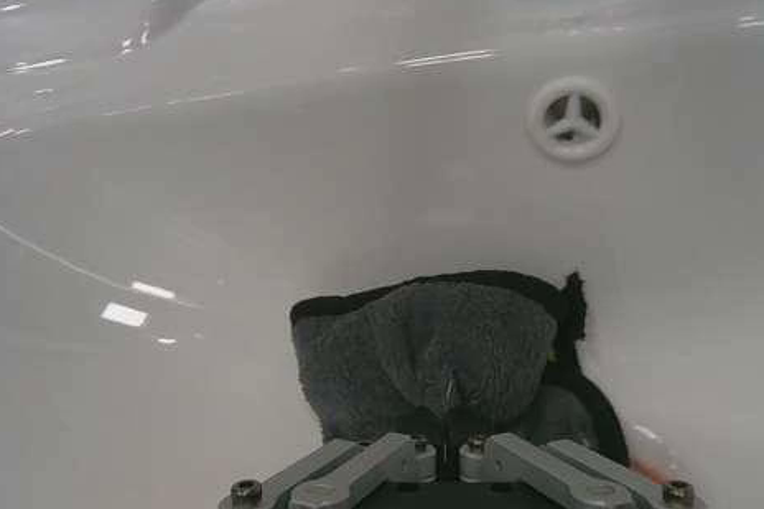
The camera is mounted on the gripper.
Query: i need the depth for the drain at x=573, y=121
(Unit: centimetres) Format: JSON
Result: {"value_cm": 21.4}
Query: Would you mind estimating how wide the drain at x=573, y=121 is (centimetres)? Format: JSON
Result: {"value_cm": 3.0}
